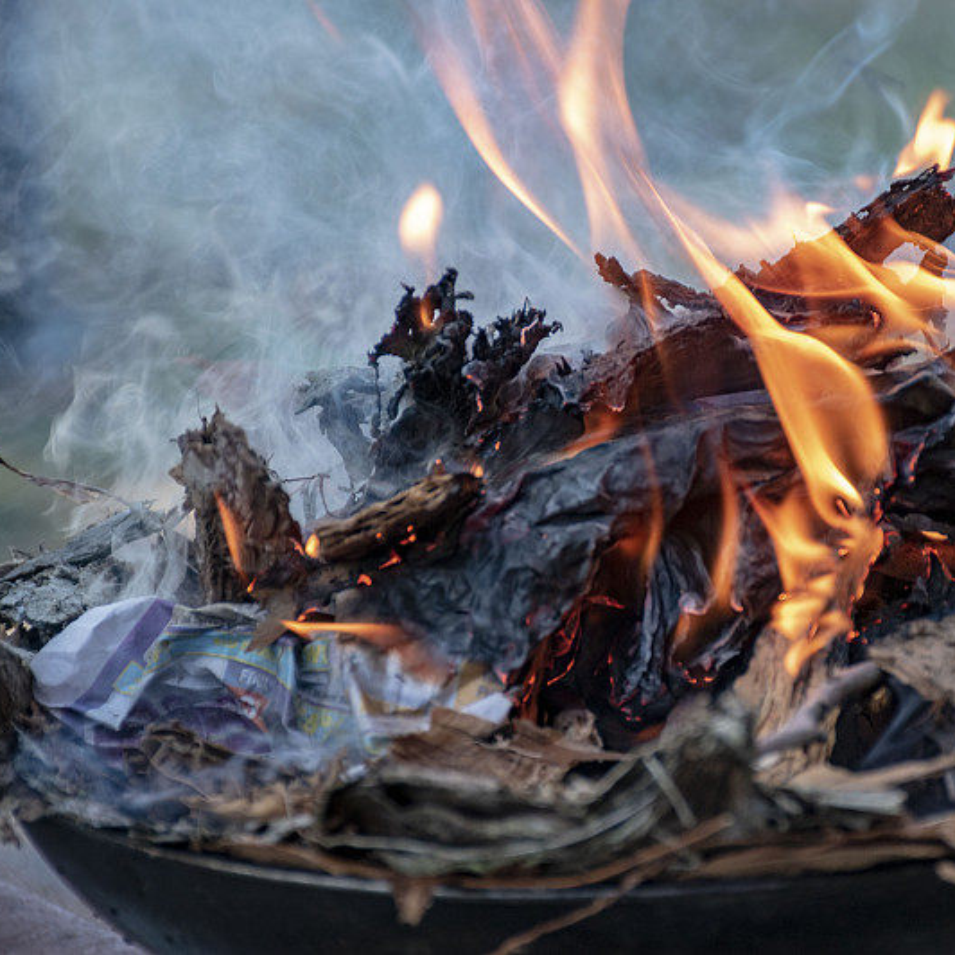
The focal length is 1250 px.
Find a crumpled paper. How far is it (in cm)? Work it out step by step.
Location: (236, 681)
Opposite edges: (31, 663), (508, 706)
Size in pixels = sqrt((508 - 31)^2 + (706 - 663)^2) = 479 px
True size ≈ 11.7 cm
Depth = focal length * true size / size in pixels = 1250 * 11.7 / 479 = 30.5 cm
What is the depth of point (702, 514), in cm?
32.4
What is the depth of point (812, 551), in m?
0.308
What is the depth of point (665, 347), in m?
0.341
